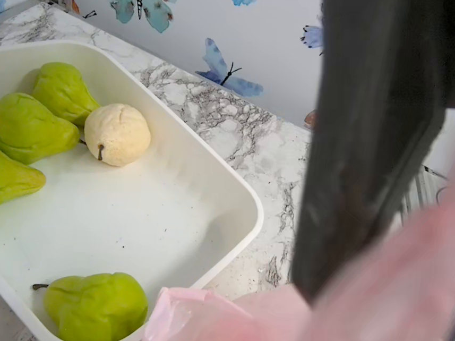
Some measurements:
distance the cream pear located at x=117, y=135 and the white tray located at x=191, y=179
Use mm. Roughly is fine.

roughly 100 mm

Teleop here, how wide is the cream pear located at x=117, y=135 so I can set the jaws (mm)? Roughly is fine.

roughly 72 mm

